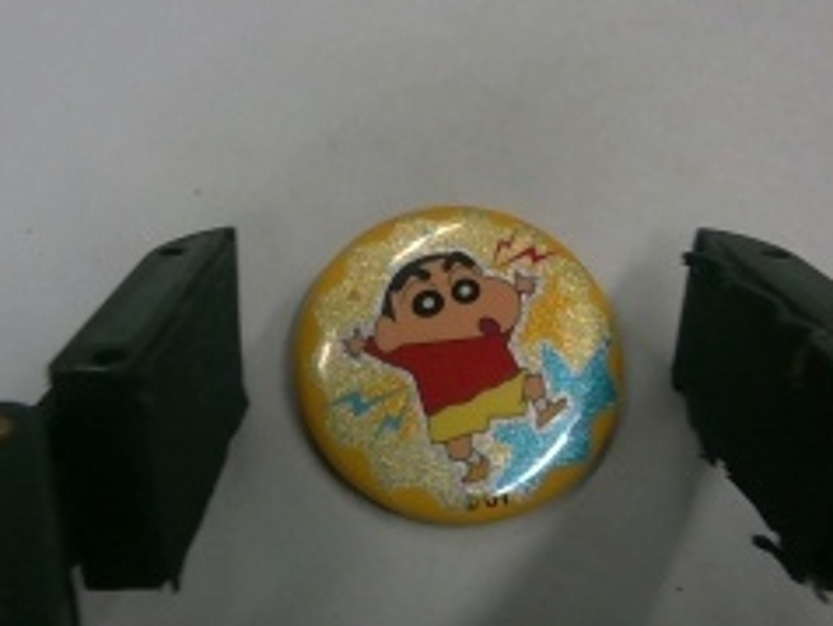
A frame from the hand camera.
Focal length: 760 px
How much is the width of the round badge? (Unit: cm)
around 4.3 centimetres
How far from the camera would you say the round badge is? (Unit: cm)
around 10.2 centimetres
